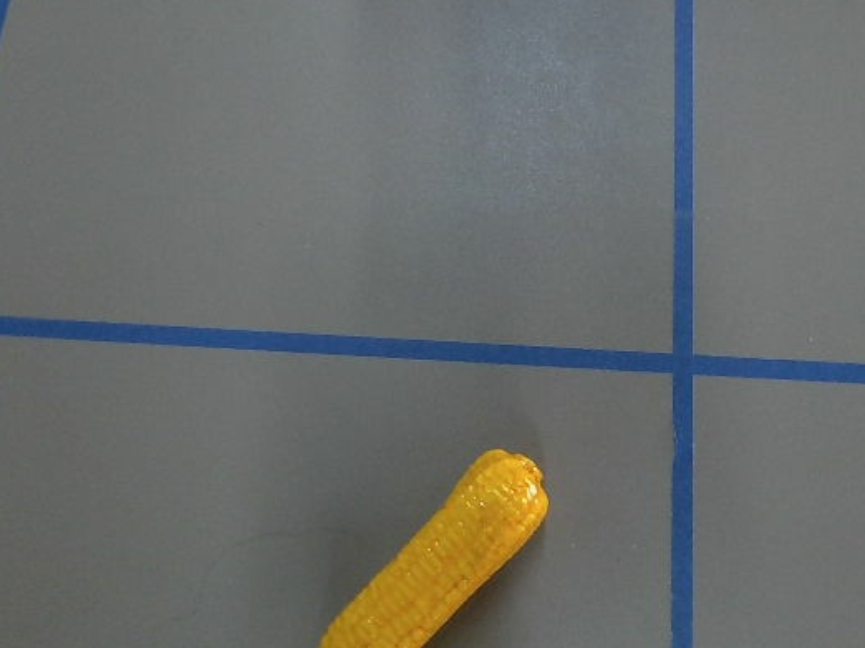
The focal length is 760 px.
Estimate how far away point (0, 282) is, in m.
0.407
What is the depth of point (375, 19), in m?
0.437
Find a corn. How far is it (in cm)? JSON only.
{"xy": [492, 512], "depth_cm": 33.0}
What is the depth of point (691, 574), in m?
0.362
